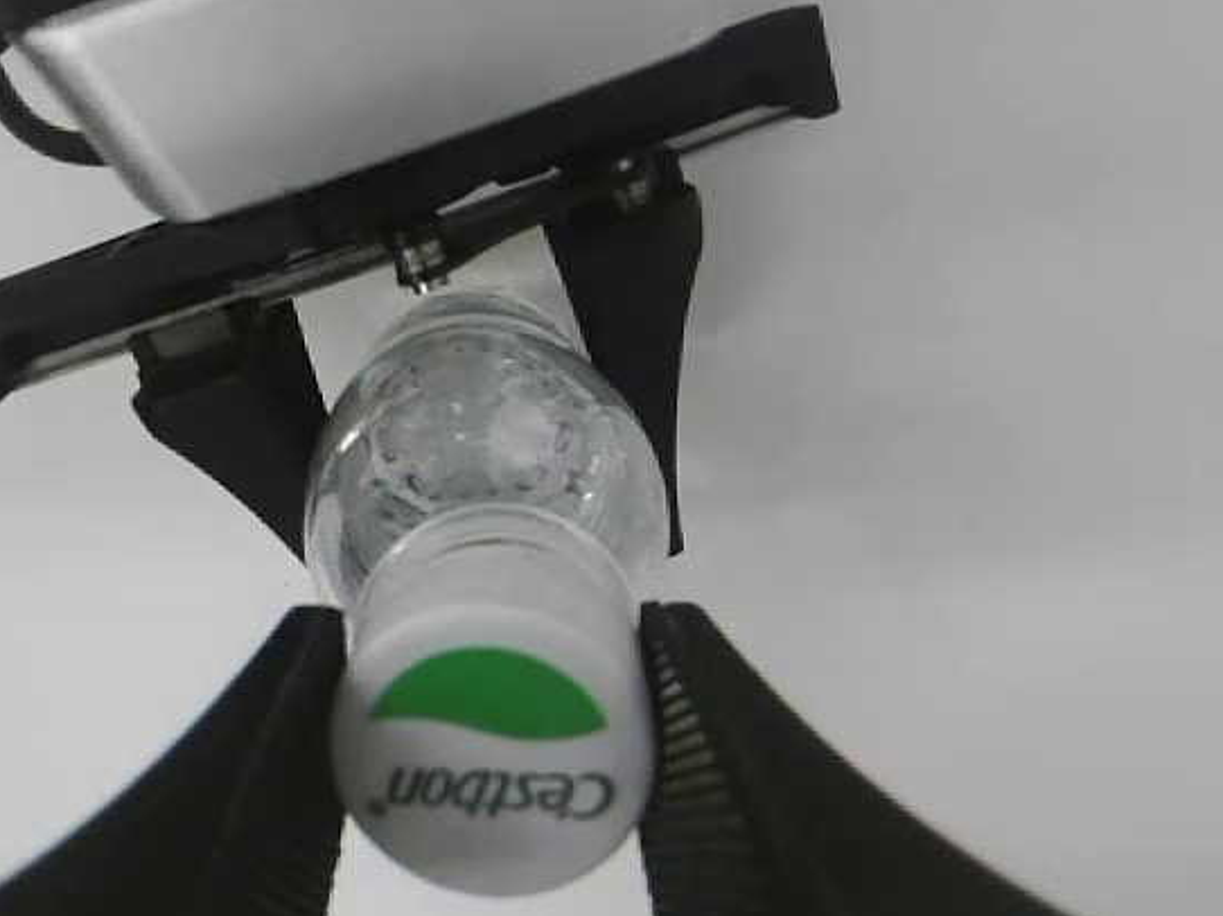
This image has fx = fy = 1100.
the white cap - width: 2.9 cm.
